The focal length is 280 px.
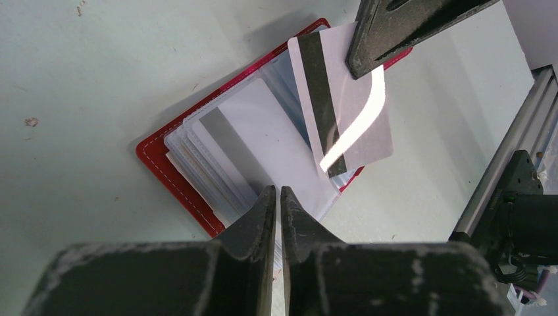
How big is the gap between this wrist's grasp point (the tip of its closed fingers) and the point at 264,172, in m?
0.013

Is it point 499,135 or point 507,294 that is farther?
point 499,135

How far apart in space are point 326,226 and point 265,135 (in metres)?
0.079

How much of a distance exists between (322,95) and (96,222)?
0.132 m

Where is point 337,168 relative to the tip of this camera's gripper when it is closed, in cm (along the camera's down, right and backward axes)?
(-1.2, 3.8, -2.8)

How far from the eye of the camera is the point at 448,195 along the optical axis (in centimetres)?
27.1

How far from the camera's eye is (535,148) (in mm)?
386

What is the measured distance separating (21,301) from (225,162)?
9.8cm

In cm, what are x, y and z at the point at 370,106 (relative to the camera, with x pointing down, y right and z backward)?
(-3.2, 5.5, -17.3)

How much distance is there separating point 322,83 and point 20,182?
150 mm

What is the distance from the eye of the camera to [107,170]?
0.131 m

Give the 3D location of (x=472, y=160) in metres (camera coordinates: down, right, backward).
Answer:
(0.002, 0.207, -0.302)

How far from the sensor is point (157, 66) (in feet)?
0.485

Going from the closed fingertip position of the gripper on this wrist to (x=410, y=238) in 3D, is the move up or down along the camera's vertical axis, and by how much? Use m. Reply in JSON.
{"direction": "down", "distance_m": 0.049}

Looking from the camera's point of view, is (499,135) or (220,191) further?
(499,135)

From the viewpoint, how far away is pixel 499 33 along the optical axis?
0.373 m

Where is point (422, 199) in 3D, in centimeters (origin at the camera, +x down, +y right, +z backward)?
(3.5, 12.6, -25.0)

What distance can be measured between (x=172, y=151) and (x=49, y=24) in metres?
0.078

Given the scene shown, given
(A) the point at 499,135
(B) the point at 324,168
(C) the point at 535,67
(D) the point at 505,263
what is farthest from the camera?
(C) the point at 535,67

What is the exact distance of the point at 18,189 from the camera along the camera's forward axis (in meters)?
0.115

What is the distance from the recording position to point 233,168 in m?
0.144

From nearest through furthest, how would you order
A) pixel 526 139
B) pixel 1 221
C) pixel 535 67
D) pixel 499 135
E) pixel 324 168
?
pixel 1 221 → pixel 324 168 → pixel 499 135 → pixel 526 139 → pixel 535 67

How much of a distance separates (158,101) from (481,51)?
37.8cm

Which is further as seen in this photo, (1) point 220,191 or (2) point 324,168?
(2) point 324,168

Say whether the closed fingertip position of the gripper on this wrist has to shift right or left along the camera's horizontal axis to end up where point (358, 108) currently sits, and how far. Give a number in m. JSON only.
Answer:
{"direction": "right", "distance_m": 0.049}

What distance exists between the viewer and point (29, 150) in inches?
4.64

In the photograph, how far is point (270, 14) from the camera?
0.188 metres
